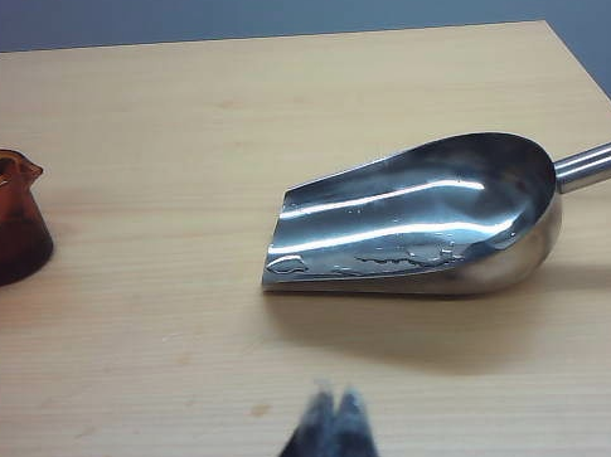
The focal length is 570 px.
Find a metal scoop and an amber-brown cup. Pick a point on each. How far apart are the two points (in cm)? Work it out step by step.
Metal scoop: at (455, 214), depth ≈ 33.4 cm
Amber-brown cup: at (15, 239), depth ≈ 33.0 cm
Gap across the image ≈ 25.3 cm
Depth gap = 33.4 − 33.0 = 0.4 cm
Straight-line distance = √(gap across the image² + depth gap²) = √(25.3² + 0.4²) = 25.3 cm
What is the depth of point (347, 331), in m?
0.288
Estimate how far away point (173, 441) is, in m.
0.241
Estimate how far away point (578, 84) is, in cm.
53.1
